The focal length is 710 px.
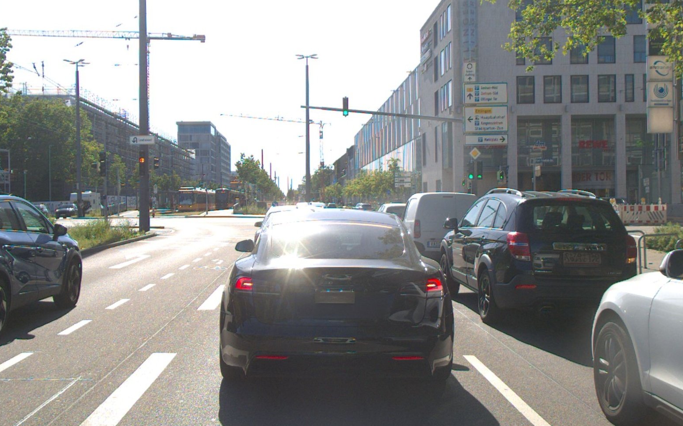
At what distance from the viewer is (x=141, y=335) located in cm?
814

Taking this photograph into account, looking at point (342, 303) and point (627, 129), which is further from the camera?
point (627, 129)

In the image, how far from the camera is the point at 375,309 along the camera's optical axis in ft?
17.5

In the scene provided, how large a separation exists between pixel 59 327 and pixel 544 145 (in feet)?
210

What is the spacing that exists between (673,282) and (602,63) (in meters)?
68.5

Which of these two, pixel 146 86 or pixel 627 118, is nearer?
pixel 146 86

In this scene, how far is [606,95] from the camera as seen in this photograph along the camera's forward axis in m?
67.8

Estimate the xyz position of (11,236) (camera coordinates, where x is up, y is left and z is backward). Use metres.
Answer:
(-0.27, 3.93, -8.34)

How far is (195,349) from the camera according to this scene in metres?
7.30

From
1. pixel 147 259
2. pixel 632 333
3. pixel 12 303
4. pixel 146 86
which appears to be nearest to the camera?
pixel 632 333

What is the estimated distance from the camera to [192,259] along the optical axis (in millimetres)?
18548

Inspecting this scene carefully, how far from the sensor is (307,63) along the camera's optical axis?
68.3 m

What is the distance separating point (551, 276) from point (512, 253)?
0.52 meters

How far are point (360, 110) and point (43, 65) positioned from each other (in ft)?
48.2

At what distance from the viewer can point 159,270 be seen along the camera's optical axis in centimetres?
1568

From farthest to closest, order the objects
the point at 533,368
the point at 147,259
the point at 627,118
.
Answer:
the point at 627,118, the point at 147,259, the point at 533,368

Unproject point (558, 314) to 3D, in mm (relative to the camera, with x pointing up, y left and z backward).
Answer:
(-1169, -2632, -8688)

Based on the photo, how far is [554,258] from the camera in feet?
27.8

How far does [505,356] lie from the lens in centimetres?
731

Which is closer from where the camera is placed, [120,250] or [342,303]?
[342,303]

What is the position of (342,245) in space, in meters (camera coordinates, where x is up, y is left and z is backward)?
(-0.36, 0.00, -8.25)

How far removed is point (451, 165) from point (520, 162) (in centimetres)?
689

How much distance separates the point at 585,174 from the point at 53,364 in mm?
72992
